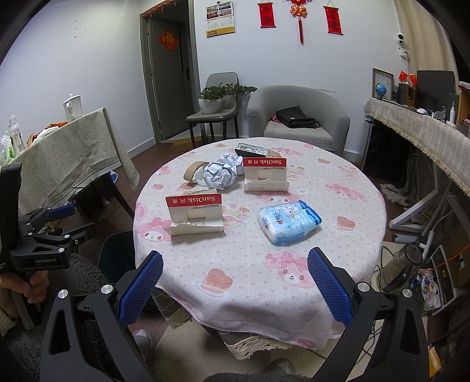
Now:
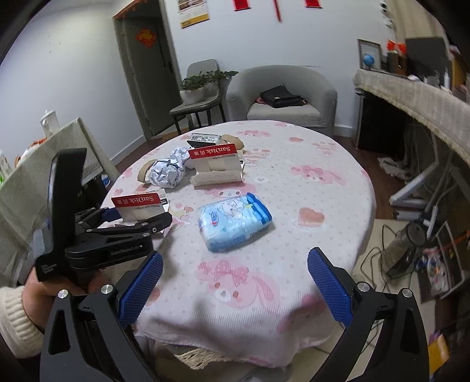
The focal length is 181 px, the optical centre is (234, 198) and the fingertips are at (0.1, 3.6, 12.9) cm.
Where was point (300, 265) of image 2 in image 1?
[344, 256]
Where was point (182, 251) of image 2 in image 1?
[247, 245]
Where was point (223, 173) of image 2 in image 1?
[274, 182]
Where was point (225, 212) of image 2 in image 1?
[286, 213]
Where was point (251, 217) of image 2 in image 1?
[307, 218]
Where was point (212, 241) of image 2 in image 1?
[280, 235]
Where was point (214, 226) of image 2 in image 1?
[280, 224]
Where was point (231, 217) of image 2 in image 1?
[292, 218]
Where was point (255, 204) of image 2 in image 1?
[308, 209]
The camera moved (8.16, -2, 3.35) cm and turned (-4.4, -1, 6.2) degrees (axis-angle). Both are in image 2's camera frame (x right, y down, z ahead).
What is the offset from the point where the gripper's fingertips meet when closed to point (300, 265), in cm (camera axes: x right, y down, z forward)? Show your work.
Same point in image 1: (344, 256)
Lens distortion: too large to triangulate
Estimated depth ≈ 15.0 cm
Right of the camera ≈ 6.0 cm
Down from the camera ≈ 6.2 cm
Offset = (right, down, depth) - fingertips = (6.0, 6.2, 15.0) - (0.1, 3.6, 12.9) = (5.9, 2.6, 2.1) cm
Would the fingertips close on that exact spot? no
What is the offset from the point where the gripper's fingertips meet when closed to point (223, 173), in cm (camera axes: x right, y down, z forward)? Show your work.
Same point in image 1: (274, 182)
Lens distortion: small
Without the rotation = (274, 182) rotated by (4.4, 1, -6.2) degrees = (275, 163)
Shift in x = 275 - 223 = 52 px
Pixels from centre = 275 - 234 = 41 px
Depth = (focal length × move right - pixels from centre × move ahead) / shift = (181 × 8.16 - 41 × 3.35) / 52 = (1476.96 - 137.35) / 52 = 1339.61 / 52 = 25.8 cm
Right of the camera = (x - centre x) × depth / focal length = (223 - 234) × 25.8 / 181 = -1.6 cm
Down from the camera = (y - centre y) × depth / focal length = (173 - 198) × 25.8 / 181 = -3.6 cm
Offset = (right, down, depth) - fingertips = (-1.6, -3.6, 25.8) - (0.1, 3.6, 12.9) = (-1.7, -7.2, 12.9) cm
Would the fingertips close on that exact spot? no
